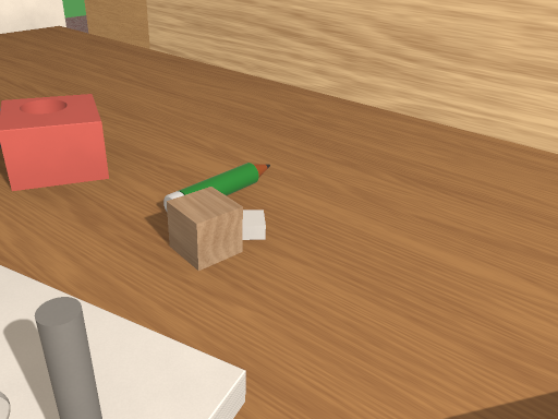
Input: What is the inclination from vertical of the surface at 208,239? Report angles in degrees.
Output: Approx. 0°.
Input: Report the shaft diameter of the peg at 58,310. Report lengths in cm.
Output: Approx. 1cm.
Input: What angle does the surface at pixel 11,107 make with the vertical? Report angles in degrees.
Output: Approx. 90°.
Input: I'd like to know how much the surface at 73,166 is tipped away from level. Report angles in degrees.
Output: Approx. 90°.
